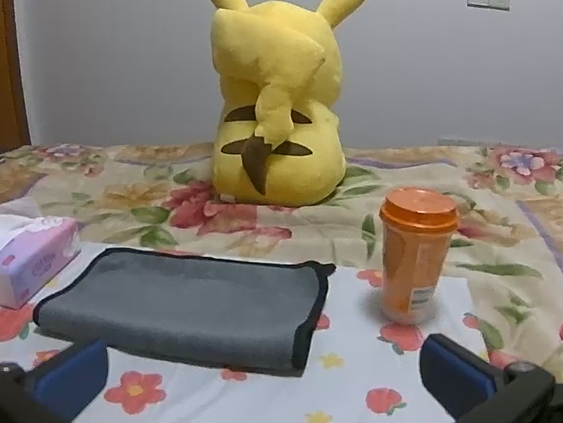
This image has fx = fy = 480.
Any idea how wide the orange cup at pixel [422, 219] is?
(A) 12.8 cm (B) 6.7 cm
B
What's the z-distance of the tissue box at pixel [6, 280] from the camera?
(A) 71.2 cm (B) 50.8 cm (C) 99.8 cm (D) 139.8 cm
B
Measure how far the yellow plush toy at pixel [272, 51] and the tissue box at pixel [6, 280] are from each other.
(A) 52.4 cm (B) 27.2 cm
A
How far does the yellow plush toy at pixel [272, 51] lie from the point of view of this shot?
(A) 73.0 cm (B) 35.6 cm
A
